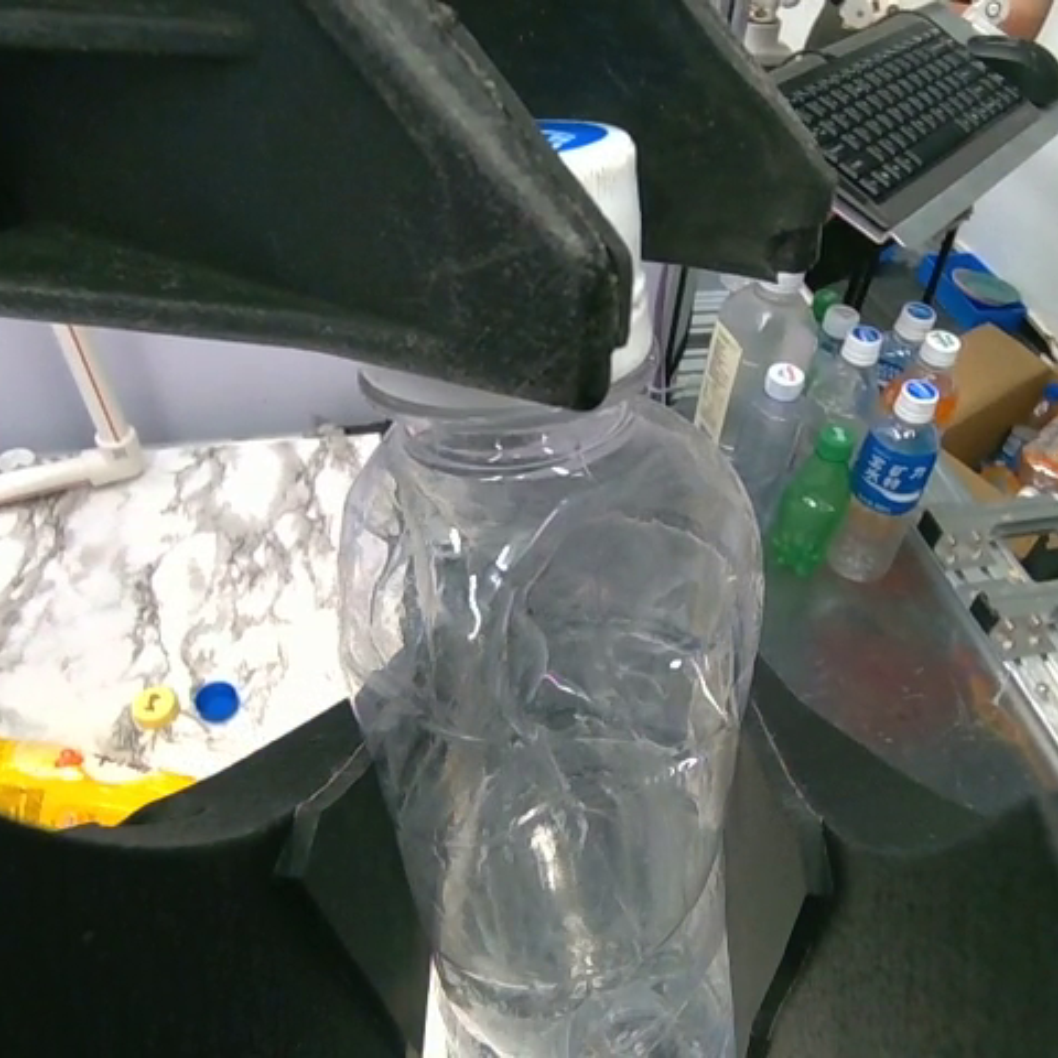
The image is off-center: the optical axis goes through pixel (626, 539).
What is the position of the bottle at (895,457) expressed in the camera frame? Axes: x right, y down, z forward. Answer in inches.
8.8, -2.7, 28.3

